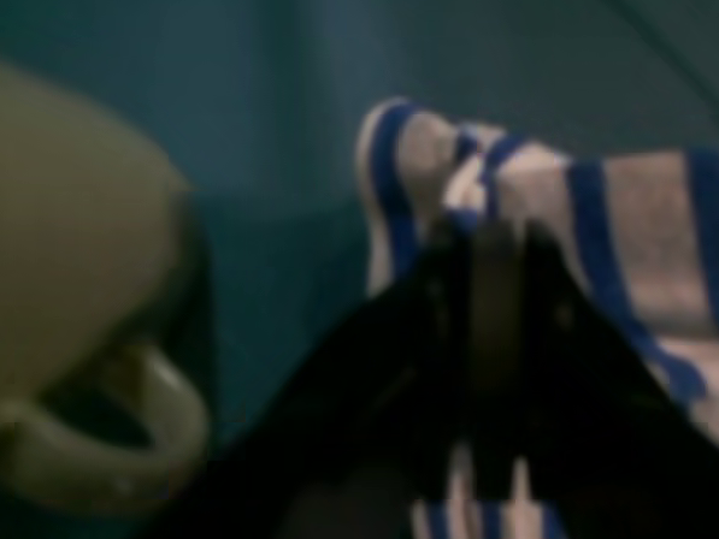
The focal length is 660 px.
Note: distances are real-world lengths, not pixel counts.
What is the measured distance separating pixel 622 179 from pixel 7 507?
219mm

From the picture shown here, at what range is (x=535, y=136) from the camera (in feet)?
0.56

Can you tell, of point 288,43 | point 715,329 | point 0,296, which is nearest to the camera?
point 0,296

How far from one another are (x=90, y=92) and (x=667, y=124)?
157mm

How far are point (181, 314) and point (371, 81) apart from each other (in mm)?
88

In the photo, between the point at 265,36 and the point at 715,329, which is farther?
the point at 265,36

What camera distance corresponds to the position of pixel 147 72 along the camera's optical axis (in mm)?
197

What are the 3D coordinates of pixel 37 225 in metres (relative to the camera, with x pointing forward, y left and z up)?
(0.126, 0.054, 0.007)

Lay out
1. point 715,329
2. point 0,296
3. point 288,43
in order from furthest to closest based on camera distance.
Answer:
point 288,43 > point 715,329 > point 0,296

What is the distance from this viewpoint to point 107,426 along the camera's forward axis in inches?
8.47

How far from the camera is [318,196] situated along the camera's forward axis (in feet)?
0.62

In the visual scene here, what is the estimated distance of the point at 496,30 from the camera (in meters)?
0.17

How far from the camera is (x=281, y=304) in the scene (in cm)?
19.7

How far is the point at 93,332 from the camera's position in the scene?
14.1 cm

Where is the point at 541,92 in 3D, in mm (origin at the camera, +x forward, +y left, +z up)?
(170, -48, 47)

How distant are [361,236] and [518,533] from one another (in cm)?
9.2

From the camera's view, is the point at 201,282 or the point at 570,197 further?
the point at 201,282

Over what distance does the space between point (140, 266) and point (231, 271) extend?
46 mm

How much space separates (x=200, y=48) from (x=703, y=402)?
16.2 centimetres

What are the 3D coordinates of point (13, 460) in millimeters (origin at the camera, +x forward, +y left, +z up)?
(125, 59, -34)

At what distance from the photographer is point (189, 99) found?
0.20m

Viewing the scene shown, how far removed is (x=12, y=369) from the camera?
121mm
